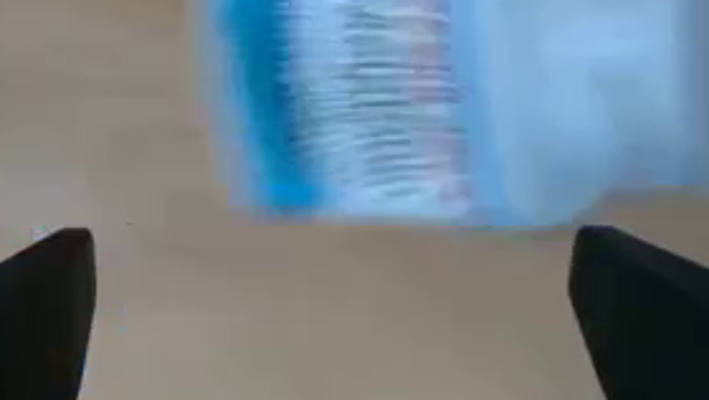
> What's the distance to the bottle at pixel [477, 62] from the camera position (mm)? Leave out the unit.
119
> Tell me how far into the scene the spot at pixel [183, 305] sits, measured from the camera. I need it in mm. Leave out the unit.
241
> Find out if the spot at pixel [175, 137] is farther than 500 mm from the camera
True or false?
false
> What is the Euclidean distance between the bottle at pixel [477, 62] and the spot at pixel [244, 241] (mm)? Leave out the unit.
111
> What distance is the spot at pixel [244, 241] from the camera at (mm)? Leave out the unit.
215
